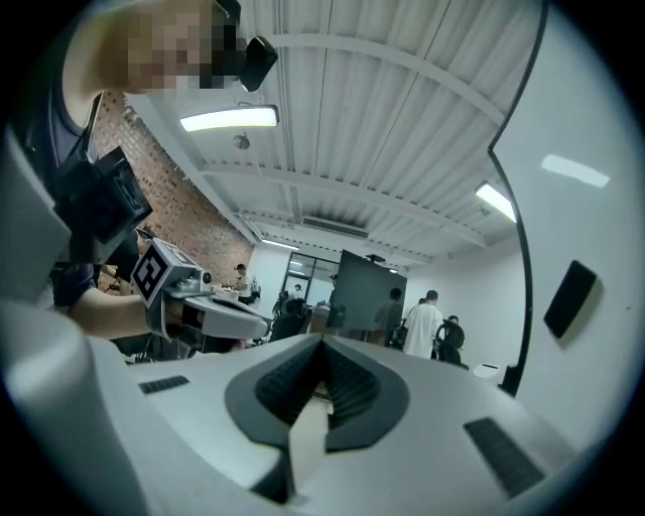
estimated 3D distance, the point at (354, 329) to the point at (440, 160): 2.17 m
line length the point at (354, 284) to the point at (384, 164): 1.58 m
line length the point at (393, 139) to the point at (438, 206): 1.46 m
